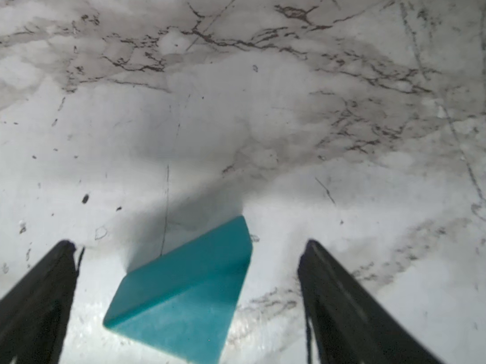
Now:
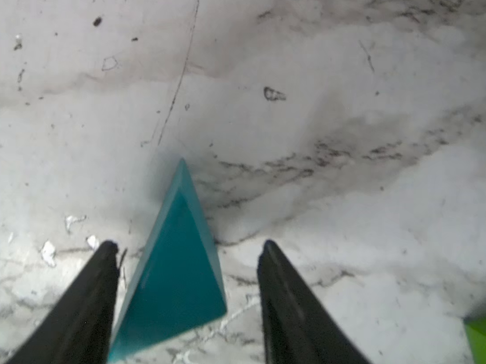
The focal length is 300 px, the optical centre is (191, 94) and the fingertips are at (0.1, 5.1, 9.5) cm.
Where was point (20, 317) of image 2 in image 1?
out of view
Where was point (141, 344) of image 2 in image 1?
out of view
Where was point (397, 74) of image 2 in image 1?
[356, 202]
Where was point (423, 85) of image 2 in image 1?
[383, 208]
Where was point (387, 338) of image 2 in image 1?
out of view
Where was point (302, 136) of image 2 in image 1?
[280, 271]
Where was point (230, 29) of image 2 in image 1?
[200, 187]
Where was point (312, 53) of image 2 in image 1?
[275, 196]
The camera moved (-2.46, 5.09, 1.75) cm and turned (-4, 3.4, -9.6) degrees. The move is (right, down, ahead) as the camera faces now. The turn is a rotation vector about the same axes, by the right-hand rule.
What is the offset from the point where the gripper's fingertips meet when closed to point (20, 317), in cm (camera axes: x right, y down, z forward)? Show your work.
Match in image 1: out of view, so can't triangulate
Estimated depth ~ 12.0 cm
Right of the camera ~ -6.9 cm
Down from the camera ~ 8.4 cm
From the fingertips = (right, down, depth) - fingertips = (-6.9, 8.4, 12.0) - (0.1, 5.1, 9.5) = (-7.0, 3.3, 2.5) cm
Between the fingers? no
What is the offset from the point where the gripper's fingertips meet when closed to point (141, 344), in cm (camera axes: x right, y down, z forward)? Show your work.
Match in image 1: out of view, so can't triangulate
Estimated depth ~ 8.6 cm
Right of the camera ~ -1.5 cm
Down from the camera ~ 6.7 cm
From the fingertips = (right, down, depth) - fingertips = (-1.5, 6.7, 8.6) - (0.1, 5.1, 9.5) = (-1.6, 1.6, -0.9) cm
Between the fingers? maybe
